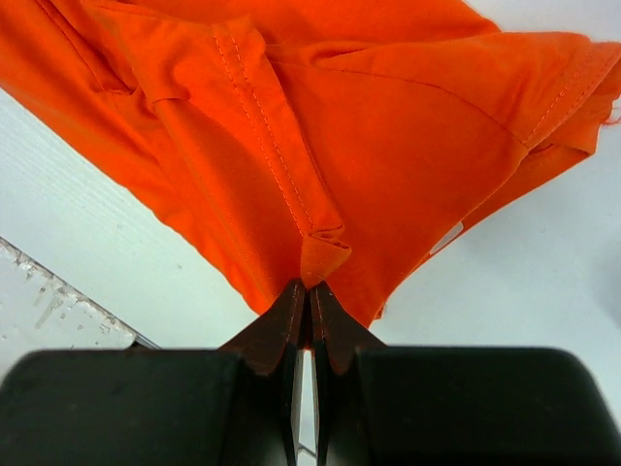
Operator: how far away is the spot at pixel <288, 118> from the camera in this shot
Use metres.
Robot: 0.200 m or so.
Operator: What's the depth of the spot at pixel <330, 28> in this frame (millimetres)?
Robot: Approximately 200 mm.
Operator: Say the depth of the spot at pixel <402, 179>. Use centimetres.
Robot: The depth is 21.3 cm.
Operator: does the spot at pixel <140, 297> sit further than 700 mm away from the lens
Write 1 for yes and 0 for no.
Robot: 0
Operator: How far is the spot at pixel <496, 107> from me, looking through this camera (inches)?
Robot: It's about 7.5 in away.
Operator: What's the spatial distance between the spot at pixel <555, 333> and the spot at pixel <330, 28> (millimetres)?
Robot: Around 265 mm.
